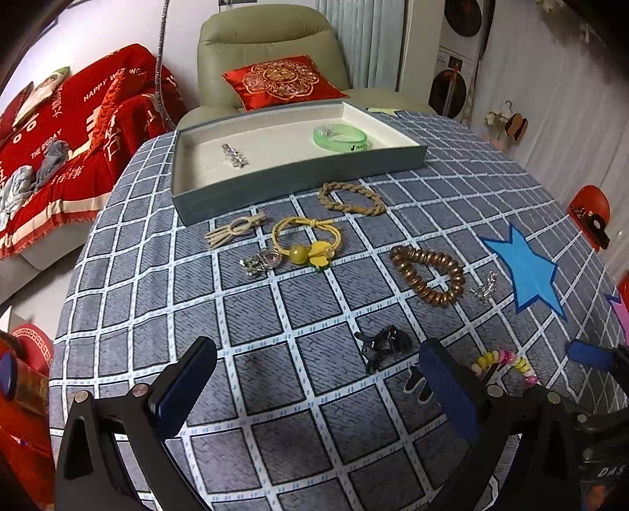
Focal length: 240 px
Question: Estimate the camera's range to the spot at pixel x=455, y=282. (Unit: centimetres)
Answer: About 15.0cm.

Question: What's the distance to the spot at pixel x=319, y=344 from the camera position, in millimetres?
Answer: 139mm from the camera.

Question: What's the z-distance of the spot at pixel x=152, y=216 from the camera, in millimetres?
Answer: About 210mm.

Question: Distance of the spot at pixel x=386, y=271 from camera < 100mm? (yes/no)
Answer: No.

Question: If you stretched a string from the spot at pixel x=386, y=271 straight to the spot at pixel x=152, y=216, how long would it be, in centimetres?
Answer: Straight line: 23.6cm.

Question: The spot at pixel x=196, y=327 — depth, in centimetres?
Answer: Its depth is about 14.2cm.

